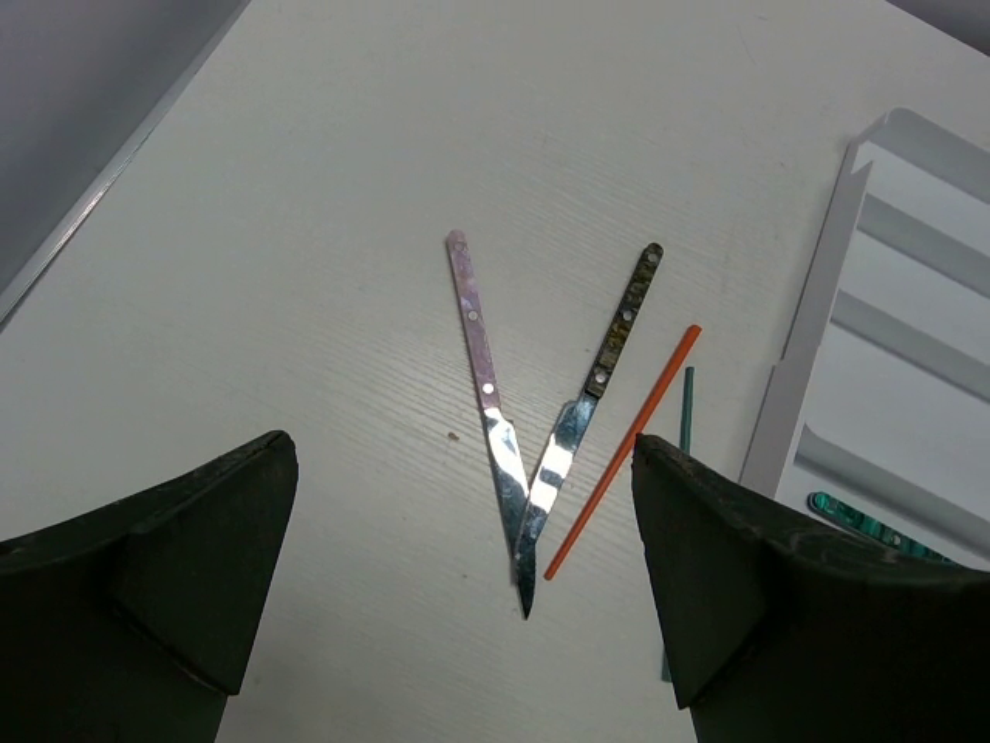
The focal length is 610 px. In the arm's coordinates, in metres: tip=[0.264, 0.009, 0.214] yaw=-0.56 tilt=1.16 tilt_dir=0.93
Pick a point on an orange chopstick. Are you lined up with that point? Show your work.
Orange chopstick: at (692, 333)
Going straight down, the gripper lands at: (404, 502)
Error right in the picture ≈ 0.182 m
Error up in the picture ≈ 0.111 m
Picture right, in the arm's axes = (cos(yaw), sin(yaw)) = (cos(-0.56), sin(-0.56)) = (0.847, -0.531)
Picture up, in the arm's axes = (-sin(yaw), cos(yaw)) = (0.531, 0.847)
Move = error right * picture right + error up * picture up = 0.182 * (0.847, -0.531) + 0.111 * (0.531, 0.847) = (0.213, -0.003) m
New position = tip + move = (0.264, 0.009) + (0.213, -0.003) = (0.477, 0.006) m
Distance to move = sqrt(0.213^2 + (-0.003)^2) = 0.213 m
Lined up (within 0.02 m)? 0.213 >= 0.02, so no
